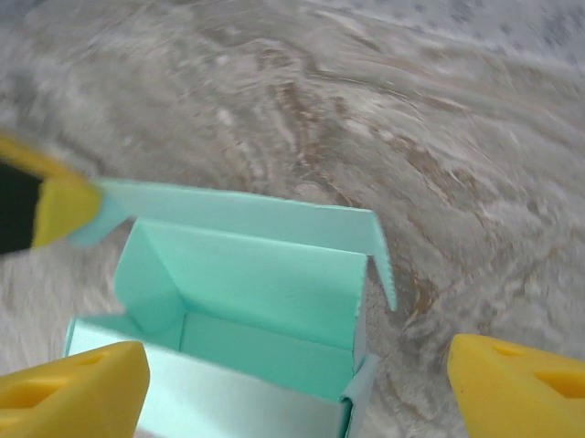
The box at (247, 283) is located 136 mm from the end effector's fingertips.
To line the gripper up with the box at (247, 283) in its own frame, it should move 30 mm to the left and 61 mm down.
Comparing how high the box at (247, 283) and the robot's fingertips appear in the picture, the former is higher.
